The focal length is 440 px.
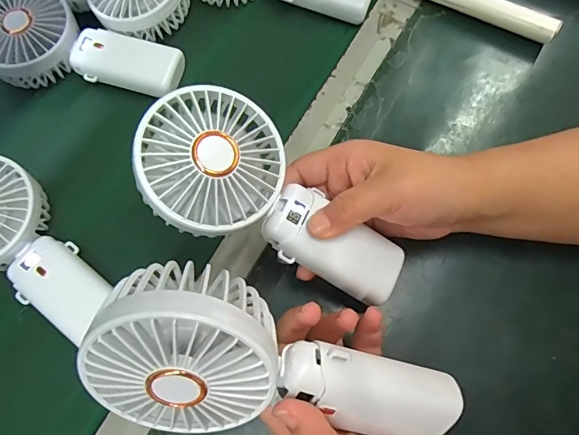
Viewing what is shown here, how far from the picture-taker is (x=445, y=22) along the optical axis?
0.402 meters

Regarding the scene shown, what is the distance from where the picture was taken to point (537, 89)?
38.0cm

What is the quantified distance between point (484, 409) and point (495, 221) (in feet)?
0.411

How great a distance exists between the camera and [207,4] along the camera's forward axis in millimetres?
417

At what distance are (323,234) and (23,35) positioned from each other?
31.2 centimetres

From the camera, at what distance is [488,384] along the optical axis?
0.304 m

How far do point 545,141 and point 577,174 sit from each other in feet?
0.097

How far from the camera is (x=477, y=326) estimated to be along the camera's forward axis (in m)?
0.315

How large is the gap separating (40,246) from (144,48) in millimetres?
188

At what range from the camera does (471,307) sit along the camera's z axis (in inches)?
12.57

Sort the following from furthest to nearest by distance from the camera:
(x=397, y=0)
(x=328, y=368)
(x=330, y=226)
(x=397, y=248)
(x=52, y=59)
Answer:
(x=397, y=0) > (x=52, y=59) > (x=397, y=248) > (x=330, y=226) > (x=328, y=368)

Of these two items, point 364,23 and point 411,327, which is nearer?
point 411,327

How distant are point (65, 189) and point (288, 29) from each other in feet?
0.822

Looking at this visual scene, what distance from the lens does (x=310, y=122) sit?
373mm

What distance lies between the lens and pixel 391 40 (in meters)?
0.399

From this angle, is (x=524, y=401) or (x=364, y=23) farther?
(x=364, y=23)

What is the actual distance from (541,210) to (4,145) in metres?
0.426

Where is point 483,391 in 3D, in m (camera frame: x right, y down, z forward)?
(0.130, 0.117, 0.303)

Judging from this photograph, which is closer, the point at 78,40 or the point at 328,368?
the point at 328,368

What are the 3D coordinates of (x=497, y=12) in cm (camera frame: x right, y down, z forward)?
(17.7, -17.5, 38.8)

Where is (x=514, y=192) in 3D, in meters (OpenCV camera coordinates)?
(0.138, -0.016, 0.278)

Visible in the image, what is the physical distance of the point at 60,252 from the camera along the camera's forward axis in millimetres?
317

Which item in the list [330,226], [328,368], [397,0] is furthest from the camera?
[397,0]
